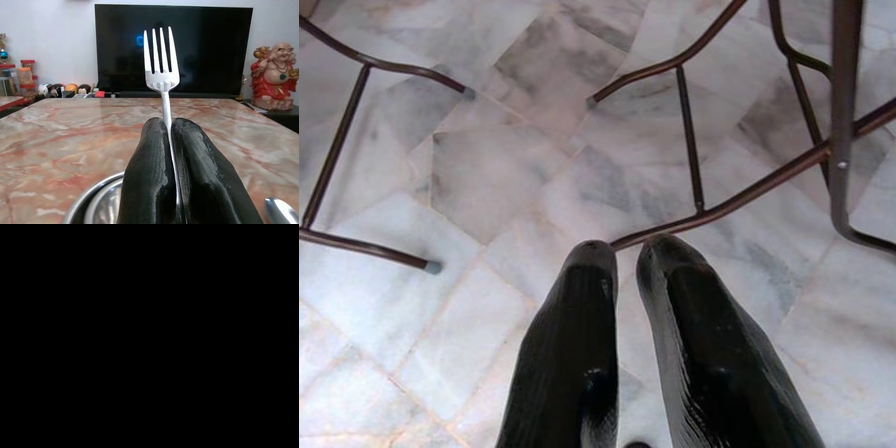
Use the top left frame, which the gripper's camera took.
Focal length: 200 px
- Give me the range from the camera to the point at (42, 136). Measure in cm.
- Approximately 48cm
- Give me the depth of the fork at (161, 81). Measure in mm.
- Approximately 126mm
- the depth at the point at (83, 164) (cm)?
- Approximately 36cm
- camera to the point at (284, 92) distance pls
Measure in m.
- Approximately 1.32m
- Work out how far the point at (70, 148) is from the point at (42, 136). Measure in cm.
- Approximately 11cm
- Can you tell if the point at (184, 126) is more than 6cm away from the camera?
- Yes
